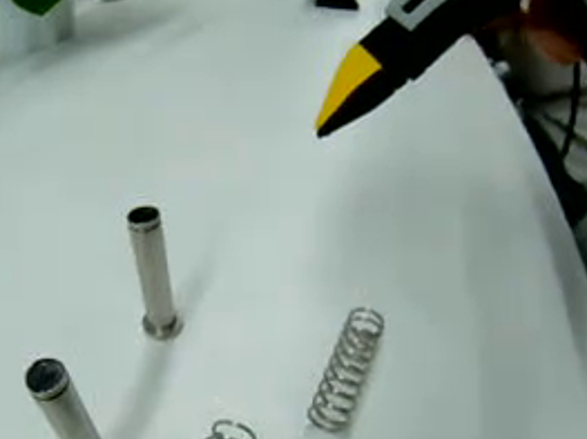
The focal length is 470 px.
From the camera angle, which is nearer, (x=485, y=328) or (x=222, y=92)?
(x=485, y=328)

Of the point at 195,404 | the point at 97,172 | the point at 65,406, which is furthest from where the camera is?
the point at 97,172

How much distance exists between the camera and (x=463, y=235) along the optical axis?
0.266m

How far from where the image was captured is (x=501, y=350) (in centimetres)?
20.0

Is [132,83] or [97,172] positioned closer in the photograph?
[97,172]

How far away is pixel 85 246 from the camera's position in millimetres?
231

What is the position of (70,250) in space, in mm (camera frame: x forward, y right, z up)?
(227, -115, -14)

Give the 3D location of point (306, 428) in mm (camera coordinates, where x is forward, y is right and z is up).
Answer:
(161, 6, -76)

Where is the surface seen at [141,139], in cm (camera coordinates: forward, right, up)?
(32.5, -10.6, 6.0)

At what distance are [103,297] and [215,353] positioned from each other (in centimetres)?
6.1

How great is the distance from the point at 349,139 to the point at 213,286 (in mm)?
176

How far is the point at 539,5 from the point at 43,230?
0.295m

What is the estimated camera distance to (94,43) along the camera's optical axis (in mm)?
531

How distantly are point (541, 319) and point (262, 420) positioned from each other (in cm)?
15.3

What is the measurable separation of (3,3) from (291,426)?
0.564m

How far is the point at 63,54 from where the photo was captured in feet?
1.644

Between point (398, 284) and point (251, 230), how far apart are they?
8.1 centimetres

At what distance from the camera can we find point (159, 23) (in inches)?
23.80

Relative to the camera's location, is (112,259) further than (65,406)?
Yes

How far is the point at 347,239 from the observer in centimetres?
25.1

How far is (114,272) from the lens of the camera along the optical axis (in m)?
0.217

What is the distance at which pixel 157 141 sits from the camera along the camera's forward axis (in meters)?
0.324

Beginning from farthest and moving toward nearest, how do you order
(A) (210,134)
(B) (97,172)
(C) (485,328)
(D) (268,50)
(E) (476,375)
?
(D) (268,50)
(A) (210,134)
(B) (97,172)
(C) (485,328)
(E) (476,375)
